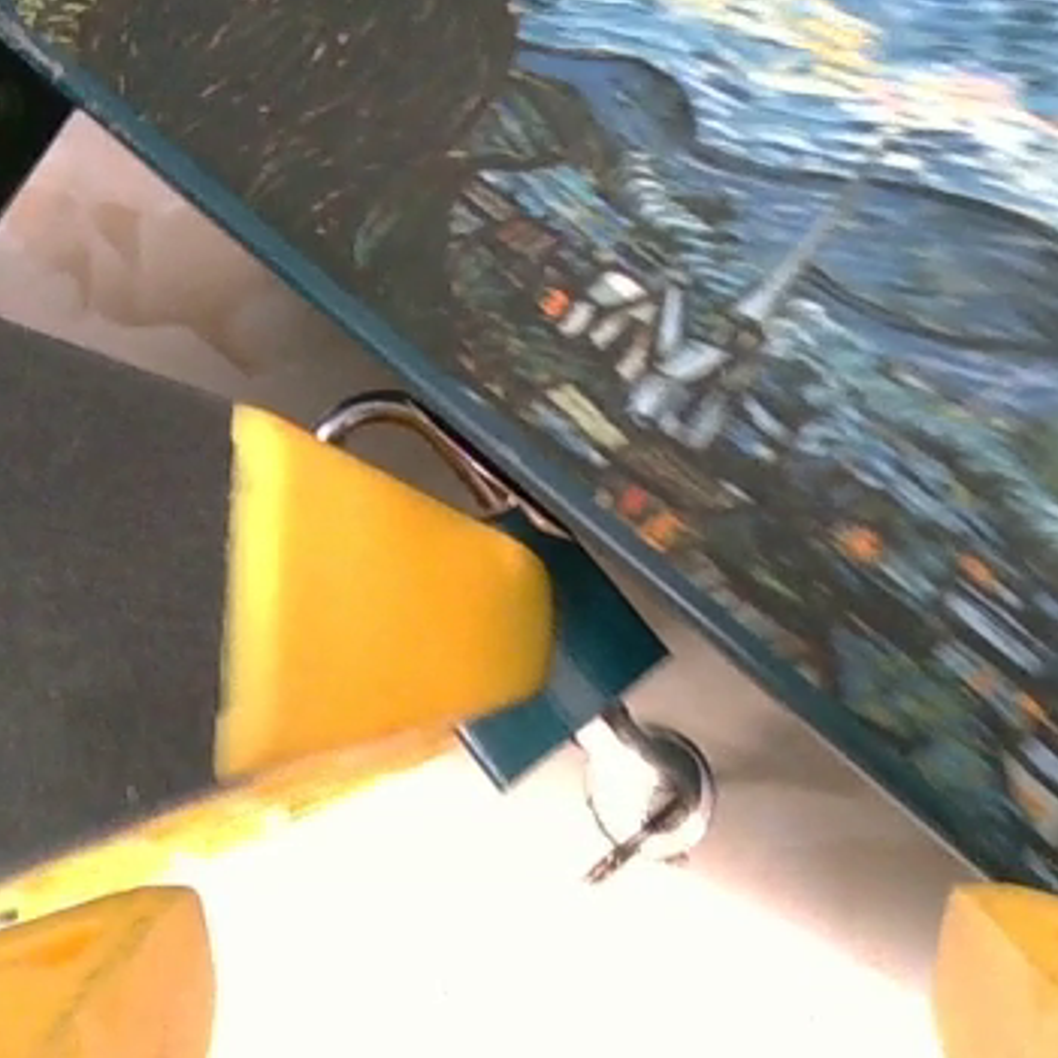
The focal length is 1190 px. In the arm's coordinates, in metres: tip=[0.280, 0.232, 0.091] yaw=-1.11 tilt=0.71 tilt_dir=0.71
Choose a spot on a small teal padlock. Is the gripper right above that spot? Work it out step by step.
Small teal padlock: pixel (606, 642)
Going straight down, the gripper lands at: (688, 871)
Offset right in the image ≈ -0.003 m
Offset up in the image ≈ 0.027 m
Image right, in the arm's axes = (cos(yaw), sin(yaw)) = (cos(-1.11), sin(-1.11)) = (0.445, -0.896)
Image up, in the arm's axes = (-sin(yaw), cos(yaw)) = (0.896, 0.445)
Move = offset right * image right + offset up * image up = -0.003 * (0.445, -0.896) + 0.027 * (0.896, 0.445) = (0.023, 0.015) m
Target = tip + move = (0.280, 0.232) + (0.023, 0.015) = (0.303, 0.247) m
Distance to move = sqrt(0.023^2 + 0.015^2) = 0.027 m
Lined up (within 0.02 m)? 0.027 >= 0.02, so no
